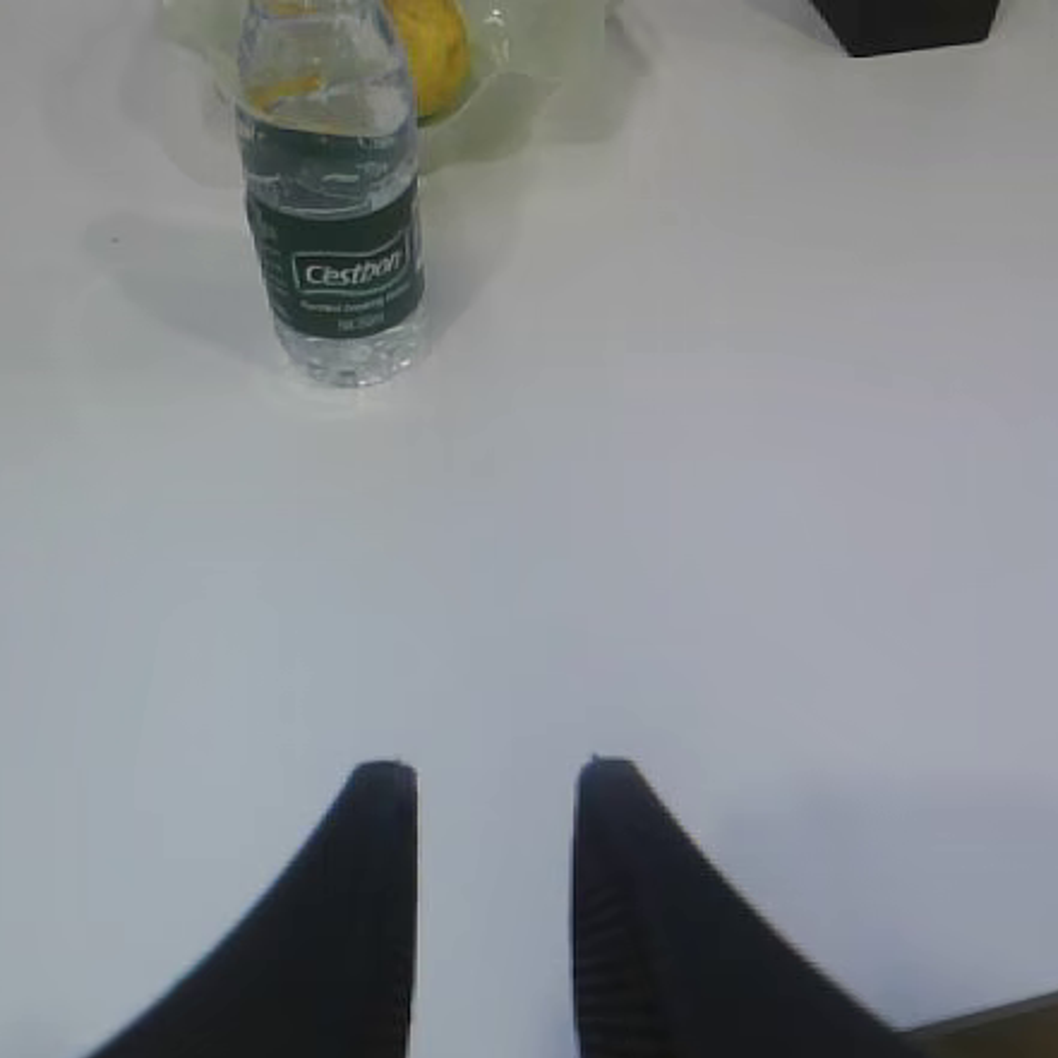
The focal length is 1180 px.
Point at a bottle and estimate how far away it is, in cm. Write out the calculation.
Location: (329, 106)
Opposite edges: (248, 195), (416, 188)
Size in the image = √((416 - 248)² + (195 - 188)²) = 168 px
Actual size ≈ 5.7 cm
Distance = focal length × actual size / size in the image = 1180 × 5.7 / 168 = 40.0 cm
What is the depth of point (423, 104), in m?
0.540
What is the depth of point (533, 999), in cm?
32.1
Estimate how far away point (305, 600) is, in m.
0.401
